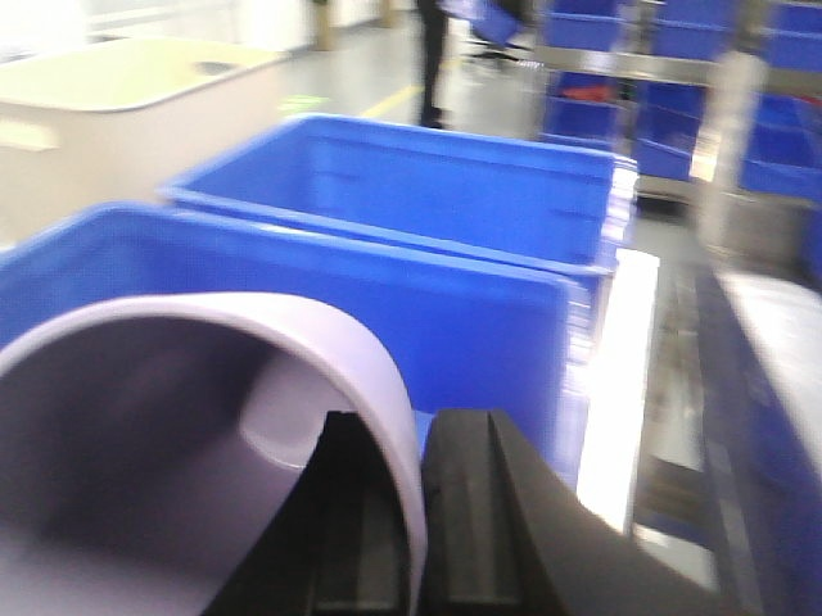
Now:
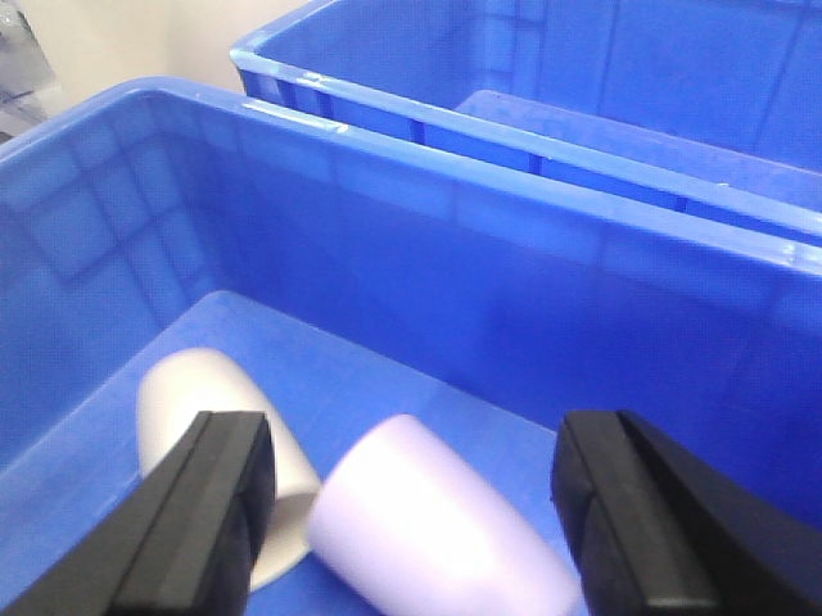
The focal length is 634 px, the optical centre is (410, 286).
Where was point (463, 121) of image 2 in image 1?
[316, 219]
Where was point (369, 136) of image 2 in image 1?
[265, 227]
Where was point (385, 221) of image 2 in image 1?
[276, 276]
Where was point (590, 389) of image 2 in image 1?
[403, 367]
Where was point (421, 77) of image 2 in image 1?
[281, 210]
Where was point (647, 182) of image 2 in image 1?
[417, 243]
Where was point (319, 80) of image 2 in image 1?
[226, 201]
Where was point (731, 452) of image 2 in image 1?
[480, 388]
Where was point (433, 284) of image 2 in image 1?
hidden
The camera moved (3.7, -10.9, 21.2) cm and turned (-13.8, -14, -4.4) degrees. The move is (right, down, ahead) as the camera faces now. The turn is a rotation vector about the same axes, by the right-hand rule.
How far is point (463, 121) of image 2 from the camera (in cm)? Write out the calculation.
Match in image 1: (316, 219)
Lens distortion: small
Corrected for the turn = (316, 219) rotated by (13.8, 14, 4.4) degrees = (483, 56)
Parallax in y = 56 - 121 = -65 px
Pixels from centre = 56 - 286 = -230 px
Depth = (focal length · move down - pixels from centre · move ahead) / parallax = (634 · (-10.9) - (-230) · 21.2) / (-65) = (-6910.6 - (-4876)) / (-65) = -2034.6 / (-65) = 31.3 cm
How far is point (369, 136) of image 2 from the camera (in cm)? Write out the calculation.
Match in image 1: (265, 227)
Lens distortion: small
Corrected for the turn = (265, 227) rotated by (13.8, 14, 4.4) degrees = (431, 64)
Parallax in y = 64 - 136 = -72 px
Pixels from centre = 64 - 286 = -222 px
Depth = (focal length · move down - pixels from centre · move ahead) / parallax = (634 · (-10.9) - (-222) · 21.2) / (-72) = (-6910.6 - (-4706.4)) / (-72) = -2204.2 / (-72) = 30.6 cm
